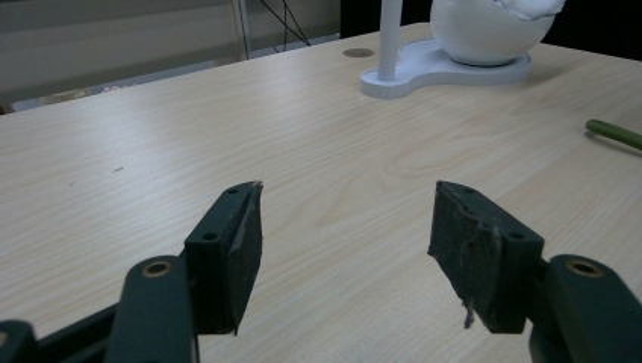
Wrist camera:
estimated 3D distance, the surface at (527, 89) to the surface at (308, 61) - 29 cm
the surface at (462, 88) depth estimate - 38 cm
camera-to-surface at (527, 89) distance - 37 cm
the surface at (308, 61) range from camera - 49 cm
